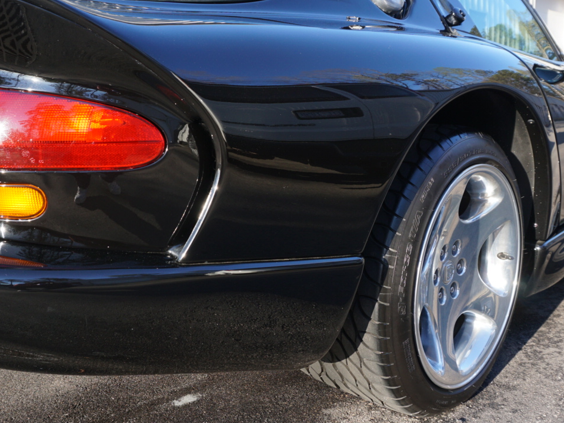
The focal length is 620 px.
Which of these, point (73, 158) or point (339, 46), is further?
point (339, 46)

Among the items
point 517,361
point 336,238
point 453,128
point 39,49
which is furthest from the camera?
point 517,361

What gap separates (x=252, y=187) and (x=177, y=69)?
9.8 inches

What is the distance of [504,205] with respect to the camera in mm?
1870

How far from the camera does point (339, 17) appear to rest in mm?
1607

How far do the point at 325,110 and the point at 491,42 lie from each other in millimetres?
1110

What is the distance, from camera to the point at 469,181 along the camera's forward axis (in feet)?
5.82

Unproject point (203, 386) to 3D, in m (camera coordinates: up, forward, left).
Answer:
(-0.51, 1.81, 0.23)

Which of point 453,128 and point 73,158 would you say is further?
point 453,128

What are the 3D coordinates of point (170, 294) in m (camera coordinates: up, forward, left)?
(-0.15, 1.11, 0.20)

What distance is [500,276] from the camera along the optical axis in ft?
6.35

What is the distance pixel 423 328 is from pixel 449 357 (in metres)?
0.14

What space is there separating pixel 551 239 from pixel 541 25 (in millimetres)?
1268

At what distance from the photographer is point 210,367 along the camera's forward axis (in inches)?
50.6

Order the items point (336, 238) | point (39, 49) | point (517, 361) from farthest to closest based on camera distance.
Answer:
point (517, 361), point (336, 238), point (39, 49)

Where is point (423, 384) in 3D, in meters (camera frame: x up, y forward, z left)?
(-0.43, 1.57, -0.35)

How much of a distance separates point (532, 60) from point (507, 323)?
95 cm

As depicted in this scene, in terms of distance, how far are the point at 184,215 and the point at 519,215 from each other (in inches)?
47.7

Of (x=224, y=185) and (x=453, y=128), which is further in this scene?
(x=453, y=128)

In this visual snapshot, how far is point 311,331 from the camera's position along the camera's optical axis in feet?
4.35

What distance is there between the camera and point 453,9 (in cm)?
208

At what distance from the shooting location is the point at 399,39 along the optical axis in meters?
1.55

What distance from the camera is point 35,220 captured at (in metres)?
1.07
